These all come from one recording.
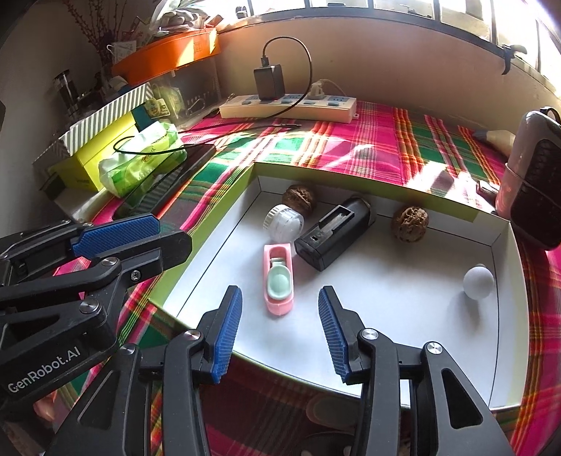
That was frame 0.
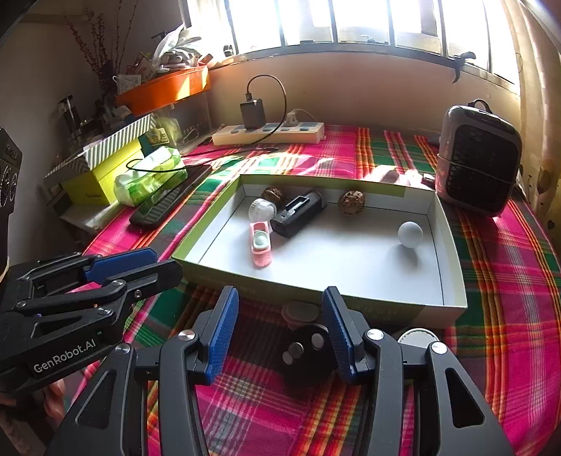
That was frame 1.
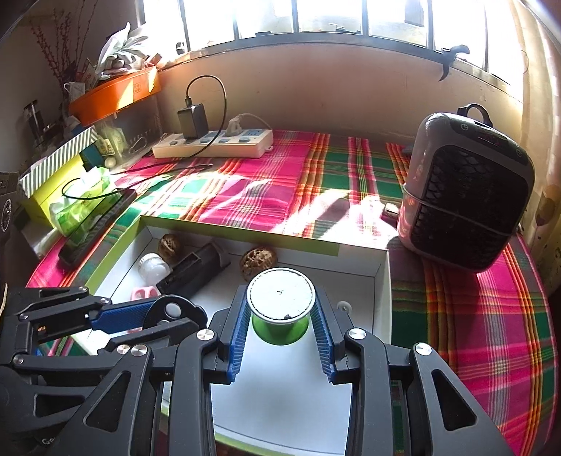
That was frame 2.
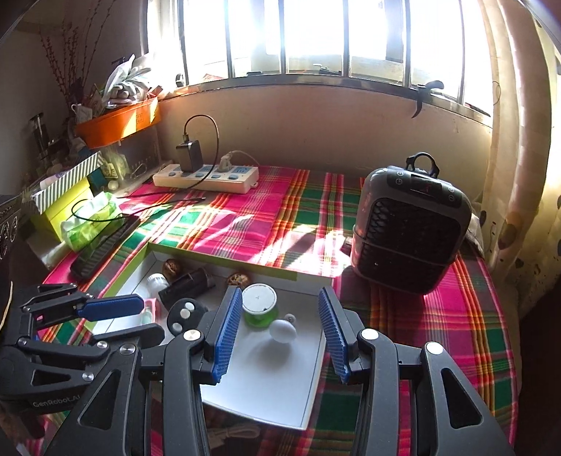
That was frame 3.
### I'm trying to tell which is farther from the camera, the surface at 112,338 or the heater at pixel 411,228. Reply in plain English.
Of the surface at 112,338 and the heater at pixel 411,228, the camera is farther from the heater at pixel 411,228.

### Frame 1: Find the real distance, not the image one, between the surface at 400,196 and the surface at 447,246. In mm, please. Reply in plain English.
The direct distance between the surface at 400,196 and the surface at 447,246 works out to 84 mm.

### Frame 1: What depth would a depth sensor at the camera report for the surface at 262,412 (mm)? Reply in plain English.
The distance between the lens and the surface at 262,412 is 112 mm.

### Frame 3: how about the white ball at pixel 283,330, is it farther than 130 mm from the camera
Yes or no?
yes

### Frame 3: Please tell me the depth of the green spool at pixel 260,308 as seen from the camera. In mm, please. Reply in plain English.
The image puts the green spool at pixel 260,308 at a depth of 192 mm.

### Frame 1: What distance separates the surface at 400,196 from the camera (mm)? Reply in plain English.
The depth of the surface at 400,196 is 224 mm.

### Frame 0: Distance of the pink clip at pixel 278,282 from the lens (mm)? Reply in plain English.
The image puts the pink clip at pixel 278,282 at a depth of 129 mm.

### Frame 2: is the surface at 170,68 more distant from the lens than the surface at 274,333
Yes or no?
yes

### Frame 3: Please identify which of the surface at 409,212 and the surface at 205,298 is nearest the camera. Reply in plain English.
Of the surface at 205,298 and the surface at 409,212, the one nearer the lens is the surface at 409,212.

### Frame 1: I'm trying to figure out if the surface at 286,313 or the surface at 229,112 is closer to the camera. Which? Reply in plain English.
Between the surface at 229,112 and the surface at 286,313, the nearer to the camera turns out to be the surface at 286,313.

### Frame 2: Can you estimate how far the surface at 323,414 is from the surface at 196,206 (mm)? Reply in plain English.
distance from the surface at 196,206 to the surface at 323,414 is roughly 255 mm

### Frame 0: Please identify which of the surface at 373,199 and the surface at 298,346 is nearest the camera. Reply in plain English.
In the depth comparison of the surface at 373,199 and the surface at 298,346, the closer one is the surface at 298,346.

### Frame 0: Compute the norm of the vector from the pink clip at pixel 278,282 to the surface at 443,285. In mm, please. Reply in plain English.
Going straight from the pink clip at pixel 278,282 to the surface at 443,285 covers 121 mm.

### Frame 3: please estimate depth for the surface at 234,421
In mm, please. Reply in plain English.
Judging by eye, the surface at 234,421 is 132 mm from the camera.

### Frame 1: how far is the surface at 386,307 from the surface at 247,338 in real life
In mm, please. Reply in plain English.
Taking depth into account, the surface at 247,338 and the surface at 386,307 are 105 mm apart.

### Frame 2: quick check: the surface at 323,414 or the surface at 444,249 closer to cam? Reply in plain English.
For the surface at 323,414 versus the surface at 444,249, closer to the camera is the surface at 323,414.

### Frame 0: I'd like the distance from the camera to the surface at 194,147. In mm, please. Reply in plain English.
The distance from the camera to the surface at 194,147 is 306 mm.

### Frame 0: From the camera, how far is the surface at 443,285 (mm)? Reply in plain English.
From where the picture was taken, the surface at 443,285 is about 129 mm away.

